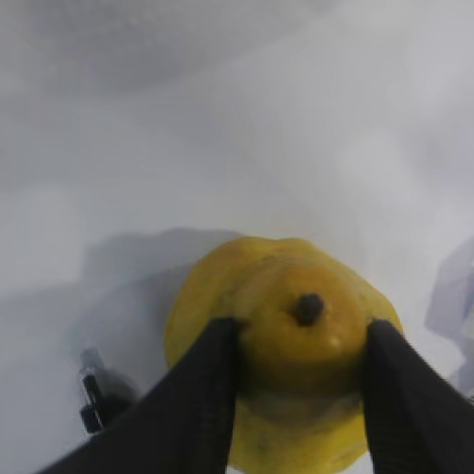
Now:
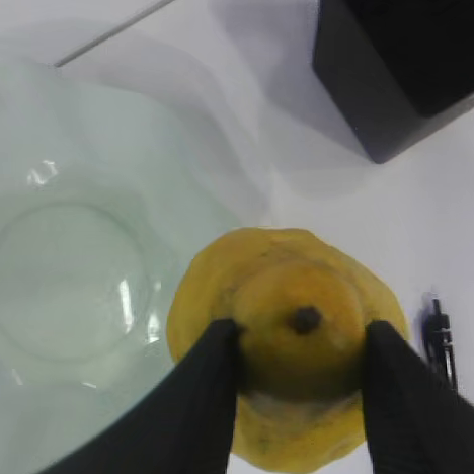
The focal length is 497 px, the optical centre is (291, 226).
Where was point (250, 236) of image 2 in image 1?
moved
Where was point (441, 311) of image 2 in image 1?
out of view
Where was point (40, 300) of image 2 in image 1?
out of view
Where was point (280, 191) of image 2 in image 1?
out of view
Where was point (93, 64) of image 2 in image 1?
out of view
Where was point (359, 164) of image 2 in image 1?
out of view
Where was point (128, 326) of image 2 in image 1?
out of view
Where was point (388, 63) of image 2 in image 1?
out of view
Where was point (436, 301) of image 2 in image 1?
out of view
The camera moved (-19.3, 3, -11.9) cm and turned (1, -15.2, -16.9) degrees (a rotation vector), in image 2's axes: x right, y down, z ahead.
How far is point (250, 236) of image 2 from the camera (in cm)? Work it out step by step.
In image 1: it moved, so can't triangulate
Depth ≈ 14.8 cm
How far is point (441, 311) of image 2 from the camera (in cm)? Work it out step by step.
In image 1: out of view, so can't triangulate
Depth ≈ 29.0 cm
